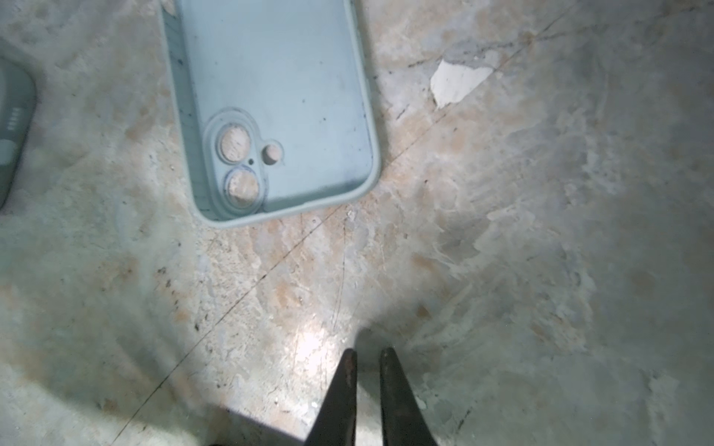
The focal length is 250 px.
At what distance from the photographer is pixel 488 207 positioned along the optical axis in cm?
9.0

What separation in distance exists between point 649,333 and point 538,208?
0.051m

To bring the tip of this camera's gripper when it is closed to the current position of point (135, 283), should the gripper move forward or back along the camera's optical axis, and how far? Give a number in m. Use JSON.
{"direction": "forward", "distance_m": 0.021}

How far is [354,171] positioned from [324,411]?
72 millimetres

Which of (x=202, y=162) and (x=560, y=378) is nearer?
(x=560, y=378)

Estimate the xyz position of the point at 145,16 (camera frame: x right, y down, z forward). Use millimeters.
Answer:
(-100, -85, 113)

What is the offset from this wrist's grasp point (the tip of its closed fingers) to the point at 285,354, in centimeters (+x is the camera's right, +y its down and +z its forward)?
(-3.2, 0.1, 0.9)

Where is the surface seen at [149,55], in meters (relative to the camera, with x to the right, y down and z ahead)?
(-0.098, -0.069, 0.113)

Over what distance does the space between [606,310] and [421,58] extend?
10.3 centimetres

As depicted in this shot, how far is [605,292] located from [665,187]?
3.6 cm

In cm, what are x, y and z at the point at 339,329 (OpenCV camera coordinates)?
(-1.1, 4.1, 9.9)

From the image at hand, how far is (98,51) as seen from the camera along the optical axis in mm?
117

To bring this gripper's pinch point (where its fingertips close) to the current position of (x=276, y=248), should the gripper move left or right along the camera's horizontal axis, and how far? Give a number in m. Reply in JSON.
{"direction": "left", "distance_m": 0.036}

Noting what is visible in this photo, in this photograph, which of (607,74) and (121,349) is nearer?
(607,74)

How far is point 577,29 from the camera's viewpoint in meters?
0.084

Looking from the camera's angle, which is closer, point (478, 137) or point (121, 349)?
point (478, 137)

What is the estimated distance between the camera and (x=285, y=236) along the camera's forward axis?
0.103m

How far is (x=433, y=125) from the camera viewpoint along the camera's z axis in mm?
92

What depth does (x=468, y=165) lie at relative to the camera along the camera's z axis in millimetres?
90

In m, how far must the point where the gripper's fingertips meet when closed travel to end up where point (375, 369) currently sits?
0.006

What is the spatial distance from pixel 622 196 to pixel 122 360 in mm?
213

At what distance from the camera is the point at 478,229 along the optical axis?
90 mm

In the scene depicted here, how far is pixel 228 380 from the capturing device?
108mm

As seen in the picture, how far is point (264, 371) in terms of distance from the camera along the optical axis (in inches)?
4.14

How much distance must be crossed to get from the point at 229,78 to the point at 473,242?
116mm
